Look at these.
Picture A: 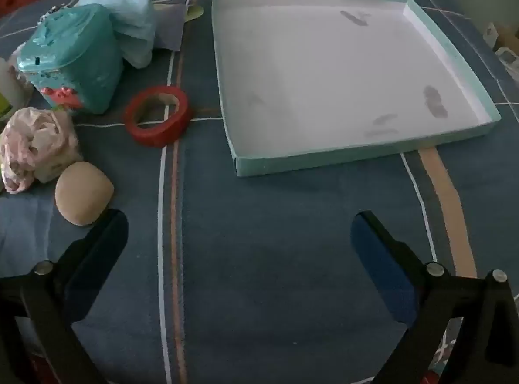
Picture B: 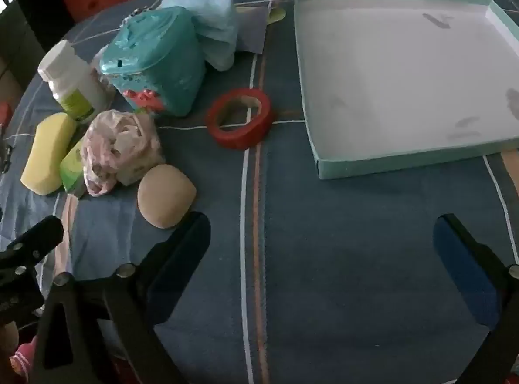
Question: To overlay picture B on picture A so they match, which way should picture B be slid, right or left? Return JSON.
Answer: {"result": "left"}

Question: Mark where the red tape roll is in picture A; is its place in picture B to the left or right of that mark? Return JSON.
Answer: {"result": "right"}

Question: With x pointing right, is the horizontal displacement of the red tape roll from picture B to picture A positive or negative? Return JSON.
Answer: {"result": "negative"}

